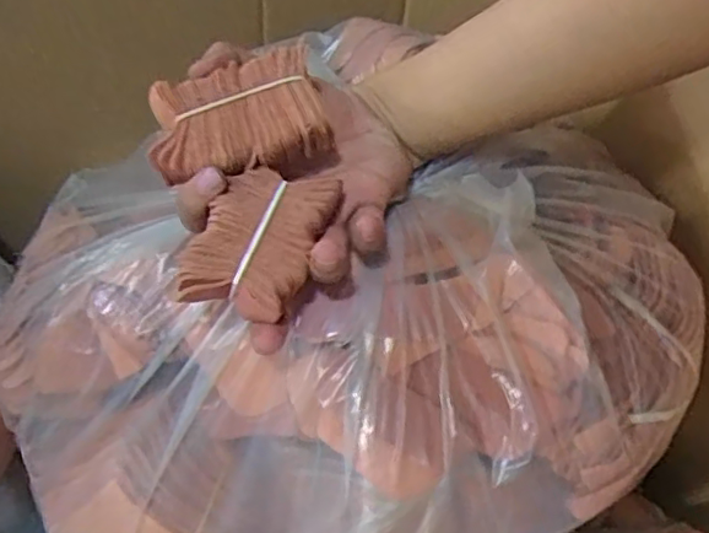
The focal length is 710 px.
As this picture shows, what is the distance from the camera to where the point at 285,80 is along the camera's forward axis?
344 millimetres

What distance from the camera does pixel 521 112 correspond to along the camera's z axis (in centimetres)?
38.2

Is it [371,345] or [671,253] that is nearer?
[371,345]

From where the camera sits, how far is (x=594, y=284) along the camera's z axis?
0.38 m

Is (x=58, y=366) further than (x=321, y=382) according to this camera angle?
Yes

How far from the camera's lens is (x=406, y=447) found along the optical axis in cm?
34.8

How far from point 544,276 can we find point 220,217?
0.525ft

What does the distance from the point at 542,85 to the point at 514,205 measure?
6.8 cm

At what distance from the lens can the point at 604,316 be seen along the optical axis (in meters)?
0.37

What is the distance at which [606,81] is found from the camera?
0.36 meters

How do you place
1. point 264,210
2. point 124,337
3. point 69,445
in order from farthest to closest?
1. point 69,445
2. point 124,337
3. point 264,210

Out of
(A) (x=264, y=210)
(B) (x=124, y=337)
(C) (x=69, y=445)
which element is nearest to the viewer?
(A) (x=264, y=210)

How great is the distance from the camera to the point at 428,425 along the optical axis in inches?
13.87

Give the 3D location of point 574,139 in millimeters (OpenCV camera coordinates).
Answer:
(160, -92, 514)

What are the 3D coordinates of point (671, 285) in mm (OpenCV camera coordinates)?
(174, 10, 389)

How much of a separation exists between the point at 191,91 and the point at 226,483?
0.23 meters

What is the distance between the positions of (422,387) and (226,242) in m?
0.12

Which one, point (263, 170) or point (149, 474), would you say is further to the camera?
point (149, 474)

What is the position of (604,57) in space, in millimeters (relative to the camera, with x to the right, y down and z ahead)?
(124, -104, 352)

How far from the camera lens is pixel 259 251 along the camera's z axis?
31.9 cm

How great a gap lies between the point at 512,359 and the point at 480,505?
0.07 metres

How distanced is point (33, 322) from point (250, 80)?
0.637 ft

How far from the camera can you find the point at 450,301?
35.9 centimetres
